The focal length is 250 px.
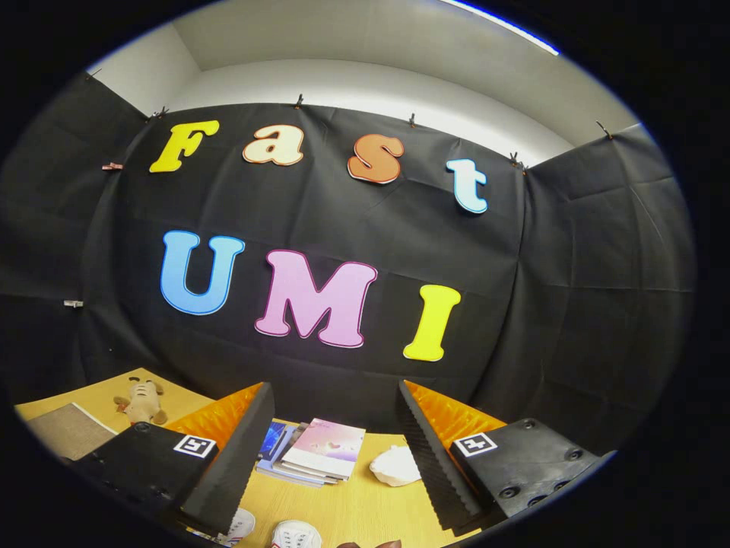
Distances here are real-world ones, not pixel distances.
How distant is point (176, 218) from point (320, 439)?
947 millimetres

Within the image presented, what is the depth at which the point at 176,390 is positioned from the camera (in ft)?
2.011

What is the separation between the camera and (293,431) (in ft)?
1.754

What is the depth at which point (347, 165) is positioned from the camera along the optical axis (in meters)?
0.790

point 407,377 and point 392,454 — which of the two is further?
point 407,377

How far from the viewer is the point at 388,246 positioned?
30.86 inches

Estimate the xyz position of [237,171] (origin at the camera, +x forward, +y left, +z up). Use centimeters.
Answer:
(73.9, 44.2, 42.8)

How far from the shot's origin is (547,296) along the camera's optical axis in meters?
0.738

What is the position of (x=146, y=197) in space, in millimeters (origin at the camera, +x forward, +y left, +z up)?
(688, 889, 385)

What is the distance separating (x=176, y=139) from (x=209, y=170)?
0.356 m

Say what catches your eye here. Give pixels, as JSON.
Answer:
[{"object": "flat grey mat", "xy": [68, 430]}, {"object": "small brown stuffed toy", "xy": [141, 402]}, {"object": "light wooden table", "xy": [364, 501]}]

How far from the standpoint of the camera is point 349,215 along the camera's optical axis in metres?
0.776

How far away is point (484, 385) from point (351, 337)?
0.583 metres

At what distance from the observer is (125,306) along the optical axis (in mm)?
660

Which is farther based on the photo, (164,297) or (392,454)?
(164,297)

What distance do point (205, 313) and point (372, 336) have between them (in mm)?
564

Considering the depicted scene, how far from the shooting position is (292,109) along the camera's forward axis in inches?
30.77
